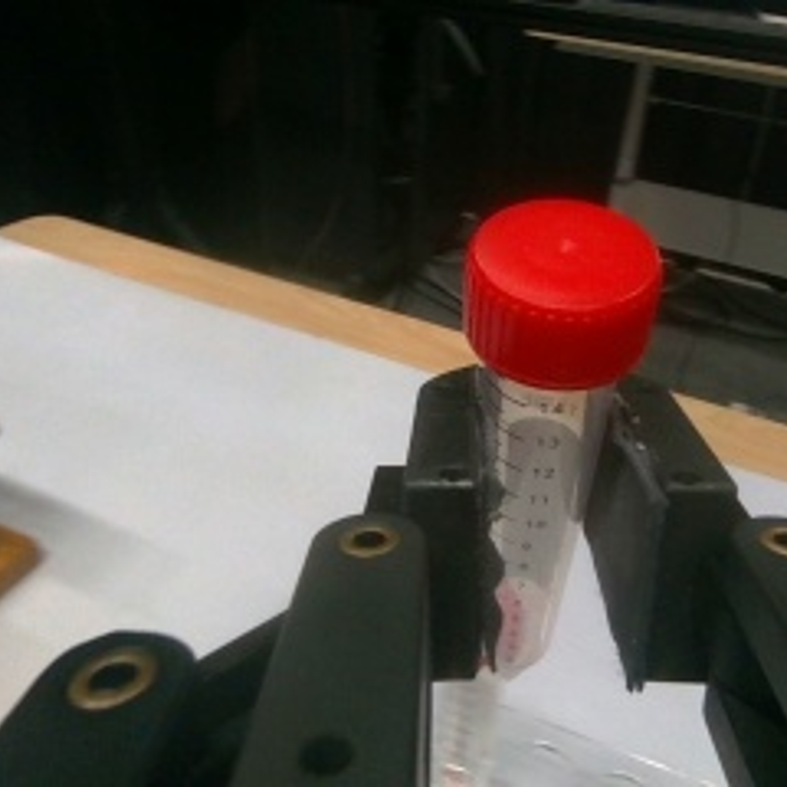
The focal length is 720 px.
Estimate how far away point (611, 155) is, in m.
2.138
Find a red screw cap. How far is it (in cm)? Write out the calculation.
Pixel: (562, 267)
Endpoints: (467, 295), (657, 295)
Span in the image = 657 - 467 = 190 px
Real span: about 1.7 cm
Distance from the camera = focal length * real span / span in the image = 720 * 1.7 / 190 = 6.4 cm
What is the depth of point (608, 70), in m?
2.016
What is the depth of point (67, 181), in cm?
157.6
